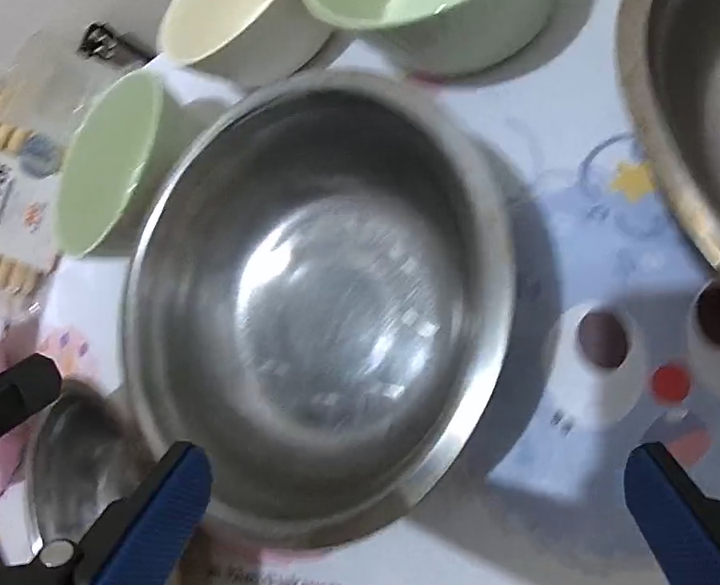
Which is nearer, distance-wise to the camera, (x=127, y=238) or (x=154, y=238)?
(x=154, y=238)

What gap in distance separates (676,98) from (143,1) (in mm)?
1051

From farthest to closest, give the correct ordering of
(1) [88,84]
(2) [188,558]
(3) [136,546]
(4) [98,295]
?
(4) [98,295] > (1) [88,84] > (2) [188,558] > (3) [136,546]

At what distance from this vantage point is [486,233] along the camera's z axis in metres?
0.14

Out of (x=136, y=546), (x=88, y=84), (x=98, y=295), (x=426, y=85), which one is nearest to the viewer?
(x=136, y=546)

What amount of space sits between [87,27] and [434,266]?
1.07m

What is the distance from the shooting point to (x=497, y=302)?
0.431ft

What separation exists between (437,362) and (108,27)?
1.06 m

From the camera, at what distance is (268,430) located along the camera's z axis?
8.61 inches

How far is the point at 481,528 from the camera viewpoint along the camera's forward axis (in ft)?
0.55

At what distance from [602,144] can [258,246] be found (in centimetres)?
16.4

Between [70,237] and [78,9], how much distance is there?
881 mm

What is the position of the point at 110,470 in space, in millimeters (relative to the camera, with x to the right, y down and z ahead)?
(-167, 114, 279)

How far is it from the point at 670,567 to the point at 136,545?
0.331 ft

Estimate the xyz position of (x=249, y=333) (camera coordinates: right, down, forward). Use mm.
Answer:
(-56, 20, 241)

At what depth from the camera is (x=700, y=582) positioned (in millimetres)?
59

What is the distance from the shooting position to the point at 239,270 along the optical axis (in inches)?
9.52

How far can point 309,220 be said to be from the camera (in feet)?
0.75

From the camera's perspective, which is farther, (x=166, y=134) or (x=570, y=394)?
(x=166, y=134)

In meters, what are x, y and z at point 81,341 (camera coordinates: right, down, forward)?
(-0.214, 0.035, 0.332)

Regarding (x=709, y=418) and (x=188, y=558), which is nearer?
(x=709, y=418)

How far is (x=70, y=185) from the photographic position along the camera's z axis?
0.28 meters

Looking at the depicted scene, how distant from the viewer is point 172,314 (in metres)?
0.23
